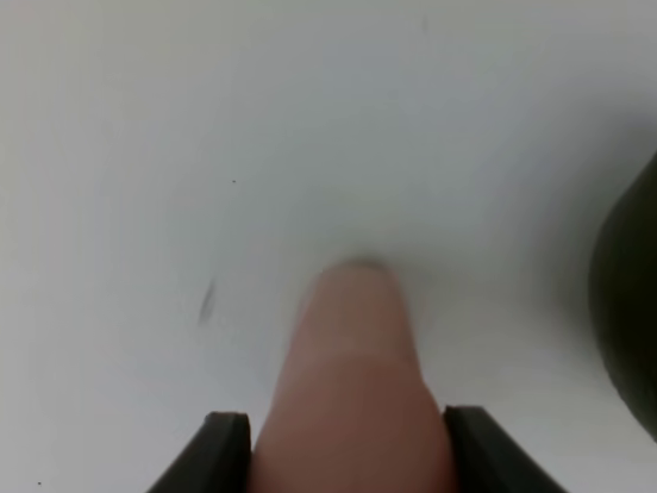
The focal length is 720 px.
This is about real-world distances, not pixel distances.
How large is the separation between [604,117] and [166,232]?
0.12 meters

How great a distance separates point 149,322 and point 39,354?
0.03m

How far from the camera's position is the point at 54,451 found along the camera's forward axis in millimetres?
213

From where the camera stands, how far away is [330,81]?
19.4 cm

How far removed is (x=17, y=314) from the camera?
0.680ft

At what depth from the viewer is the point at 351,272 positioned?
19.7cm

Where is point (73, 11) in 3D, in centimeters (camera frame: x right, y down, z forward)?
(-6.8, -6.2, 19.4)

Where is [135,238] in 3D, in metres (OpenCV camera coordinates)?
(-0.054, -0.002, 0.202)

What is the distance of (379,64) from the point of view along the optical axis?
0.19 metres

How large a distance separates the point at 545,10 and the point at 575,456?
0.407ft

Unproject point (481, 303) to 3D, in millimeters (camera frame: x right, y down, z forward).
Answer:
(43, 16, 203)

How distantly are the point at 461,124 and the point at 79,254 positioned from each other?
111 mm

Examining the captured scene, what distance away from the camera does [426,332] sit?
0.20 m

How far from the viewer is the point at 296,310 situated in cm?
20.4

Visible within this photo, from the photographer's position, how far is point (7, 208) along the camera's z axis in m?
0.20

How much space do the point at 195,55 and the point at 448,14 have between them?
6.7 cm

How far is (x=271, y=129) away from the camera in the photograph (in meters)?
0.20

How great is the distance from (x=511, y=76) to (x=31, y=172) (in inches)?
5.21
